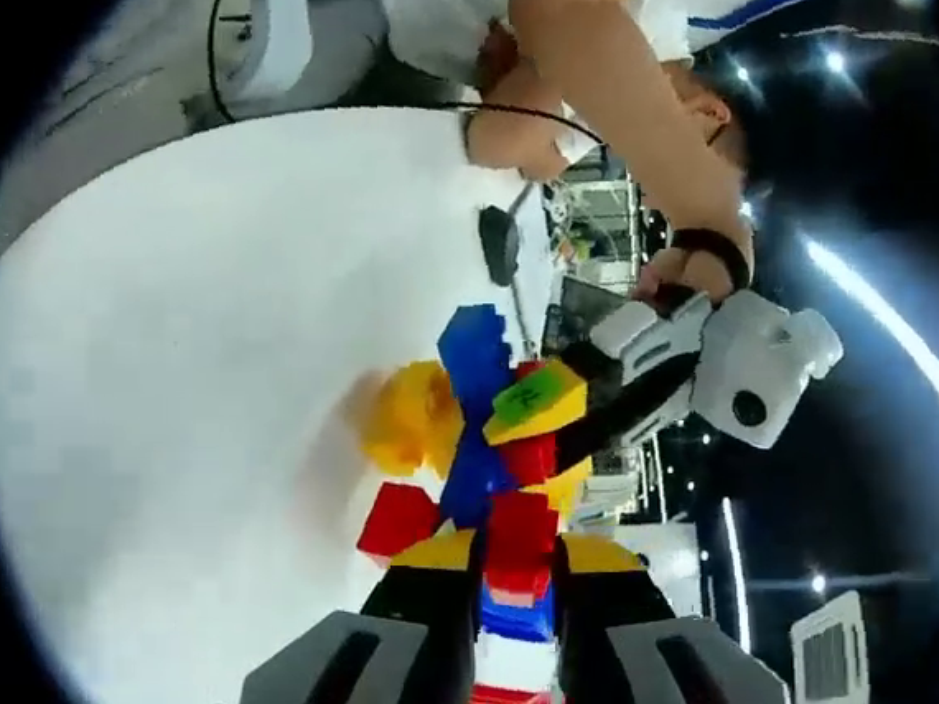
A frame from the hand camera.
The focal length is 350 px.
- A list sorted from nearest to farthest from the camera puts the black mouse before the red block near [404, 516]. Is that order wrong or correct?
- Wrong
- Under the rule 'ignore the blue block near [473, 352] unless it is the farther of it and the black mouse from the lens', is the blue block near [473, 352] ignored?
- Yes
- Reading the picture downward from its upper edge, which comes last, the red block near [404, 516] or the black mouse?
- The red block
